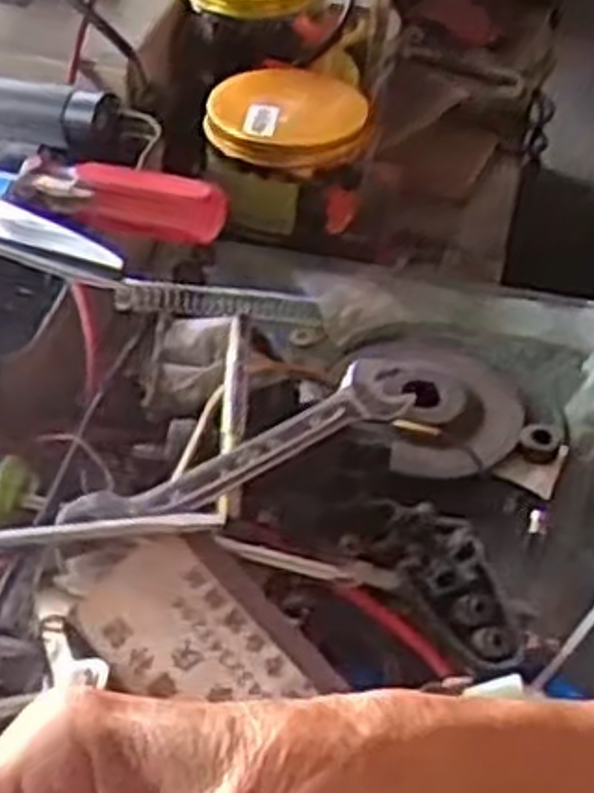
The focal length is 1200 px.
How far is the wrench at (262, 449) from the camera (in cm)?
44.5
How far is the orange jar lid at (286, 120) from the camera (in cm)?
62.2
